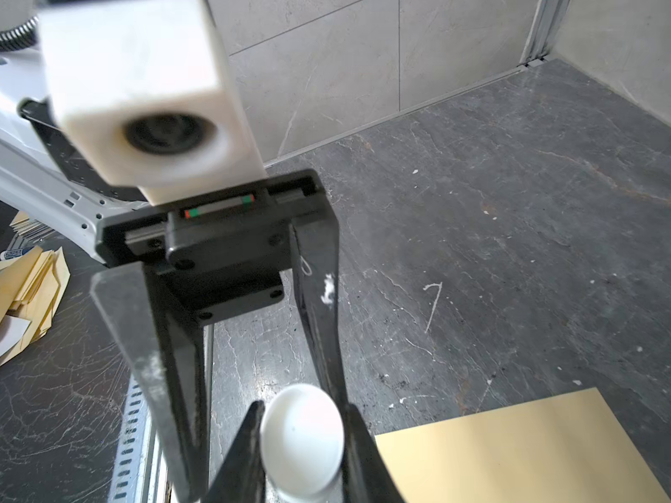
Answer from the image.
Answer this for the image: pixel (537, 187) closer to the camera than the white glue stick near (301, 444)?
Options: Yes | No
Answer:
No
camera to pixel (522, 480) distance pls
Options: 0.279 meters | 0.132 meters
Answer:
0.279 meters
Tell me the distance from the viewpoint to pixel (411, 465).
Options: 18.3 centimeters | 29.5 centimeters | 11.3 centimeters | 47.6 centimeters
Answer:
29.5 centimeters
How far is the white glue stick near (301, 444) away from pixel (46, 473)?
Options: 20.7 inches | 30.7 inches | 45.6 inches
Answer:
20.7 inches
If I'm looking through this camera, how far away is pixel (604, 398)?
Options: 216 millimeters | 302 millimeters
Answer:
302 millimeters
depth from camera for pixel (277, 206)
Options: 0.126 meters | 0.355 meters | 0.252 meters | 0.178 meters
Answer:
0.126 meters
